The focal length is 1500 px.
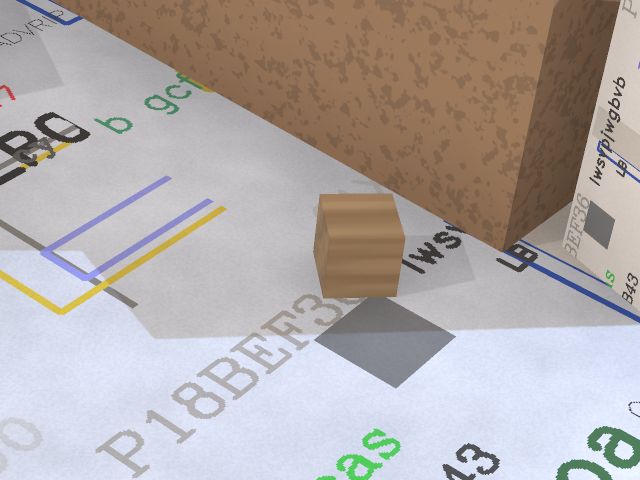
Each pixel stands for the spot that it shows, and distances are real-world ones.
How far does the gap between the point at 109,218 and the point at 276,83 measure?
71mm

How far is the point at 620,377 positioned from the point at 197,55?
0.568ft

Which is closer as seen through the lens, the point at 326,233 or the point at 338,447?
the point at 338,447

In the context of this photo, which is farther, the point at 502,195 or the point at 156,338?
the point at 502,195

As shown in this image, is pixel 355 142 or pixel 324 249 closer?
pixel 324 249

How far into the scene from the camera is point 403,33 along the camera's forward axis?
410mm

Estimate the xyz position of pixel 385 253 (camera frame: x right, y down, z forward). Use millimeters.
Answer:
(17, 4, 391)

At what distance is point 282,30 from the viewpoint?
0.44 meters

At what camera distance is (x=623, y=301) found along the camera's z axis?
1.340ft

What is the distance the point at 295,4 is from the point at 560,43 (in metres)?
0.09

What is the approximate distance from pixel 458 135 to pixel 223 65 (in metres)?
0.09

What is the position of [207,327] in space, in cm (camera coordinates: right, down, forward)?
(-2.9, 2.2, 38.4)

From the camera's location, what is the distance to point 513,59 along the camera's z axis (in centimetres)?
38.9

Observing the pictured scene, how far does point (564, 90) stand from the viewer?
15.84 inches

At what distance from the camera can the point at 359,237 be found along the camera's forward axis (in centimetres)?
38.7

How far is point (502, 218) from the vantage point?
41.5 cm

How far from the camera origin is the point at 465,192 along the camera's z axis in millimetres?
420
